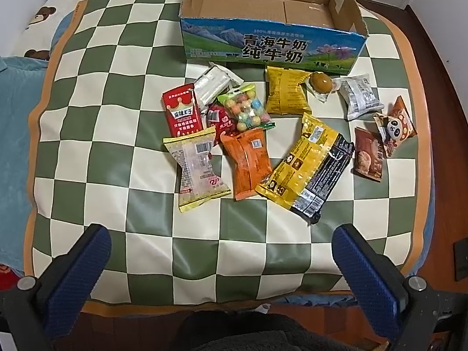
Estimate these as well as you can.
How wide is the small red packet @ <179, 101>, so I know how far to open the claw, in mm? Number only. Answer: 54
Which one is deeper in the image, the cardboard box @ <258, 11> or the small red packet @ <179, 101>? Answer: cardboard box
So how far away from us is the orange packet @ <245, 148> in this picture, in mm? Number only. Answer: 433
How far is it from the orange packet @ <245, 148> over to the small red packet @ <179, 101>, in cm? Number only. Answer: 13.4
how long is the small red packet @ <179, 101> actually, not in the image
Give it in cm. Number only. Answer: 8.2
